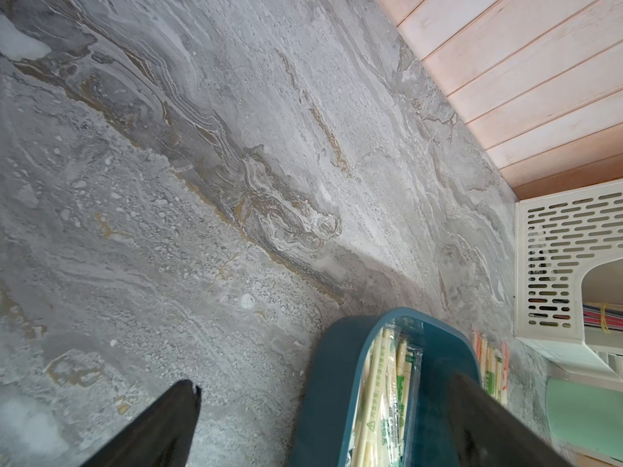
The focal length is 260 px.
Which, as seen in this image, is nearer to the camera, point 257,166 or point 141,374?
point 141,374

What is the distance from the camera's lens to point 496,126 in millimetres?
460

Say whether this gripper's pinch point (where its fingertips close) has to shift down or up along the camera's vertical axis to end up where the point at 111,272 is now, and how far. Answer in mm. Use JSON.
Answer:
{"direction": "up", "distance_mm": 32}

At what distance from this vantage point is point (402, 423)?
0.23m

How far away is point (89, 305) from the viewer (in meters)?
0.14

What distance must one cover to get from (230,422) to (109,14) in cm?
24.9

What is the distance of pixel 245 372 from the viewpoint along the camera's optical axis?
0.587 ft

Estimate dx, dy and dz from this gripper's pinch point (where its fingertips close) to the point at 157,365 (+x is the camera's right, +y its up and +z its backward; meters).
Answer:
(-0.092, -0.019, -0.059)

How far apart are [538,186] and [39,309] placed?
2.440 ft

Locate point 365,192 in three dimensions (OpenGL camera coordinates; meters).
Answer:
(0.056, 0.039, -0.271)

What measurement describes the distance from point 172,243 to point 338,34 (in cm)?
25.9

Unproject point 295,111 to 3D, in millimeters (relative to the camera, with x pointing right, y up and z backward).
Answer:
(-14, 101, -234)

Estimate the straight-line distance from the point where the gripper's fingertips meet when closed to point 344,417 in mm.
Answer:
71

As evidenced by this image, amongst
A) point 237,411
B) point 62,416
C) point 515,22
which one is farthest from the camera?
point 515,22

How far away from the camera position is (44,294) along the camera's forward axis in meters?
0.13

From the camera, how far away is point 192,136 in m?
0.18

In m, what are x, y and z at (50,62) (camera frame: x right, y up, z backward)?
(-0.139, 0.086, -0.147)

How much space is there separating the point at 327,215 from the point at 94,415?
19.2 centimetres

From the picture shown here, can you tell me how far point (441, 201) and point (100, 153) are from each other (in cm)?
35.8

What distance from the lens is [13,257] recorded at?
5.06 inches

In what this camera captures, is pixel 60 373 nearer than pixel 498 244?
Yes

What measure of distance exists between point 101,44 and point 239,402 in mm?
223

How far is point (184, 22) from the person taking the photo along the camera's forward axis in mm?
191

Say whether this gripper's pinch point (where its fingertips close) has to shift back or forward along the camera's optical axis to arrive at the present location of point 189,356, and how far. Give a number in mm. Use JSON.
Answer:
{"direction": "forward", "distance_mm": 68}

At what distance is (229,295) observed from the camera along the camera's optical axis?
180mm

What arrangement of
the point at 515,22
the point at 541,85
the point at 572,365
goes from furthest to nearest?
the point at 572,365, the point at 541,85, the point at 515,22

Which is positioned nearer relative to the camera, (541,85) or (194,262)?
(194,262)
